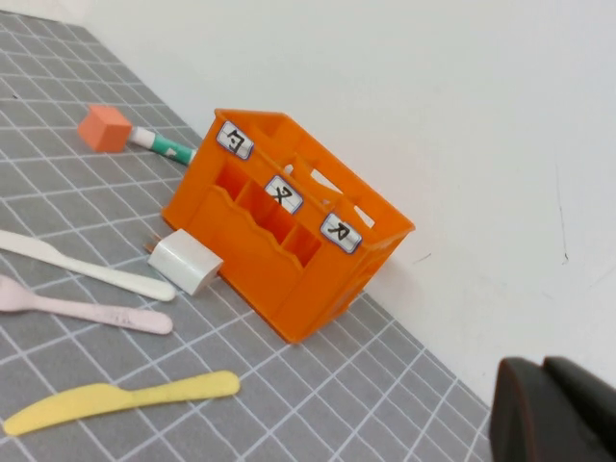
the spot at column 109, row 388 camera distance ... 16 inches
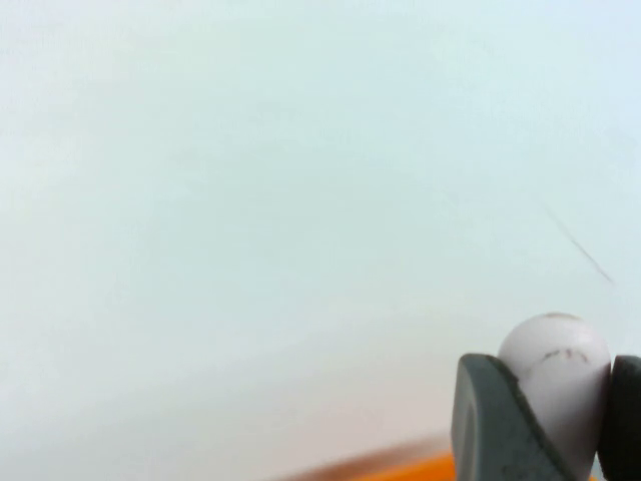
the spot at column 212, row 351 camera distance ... 17 inches
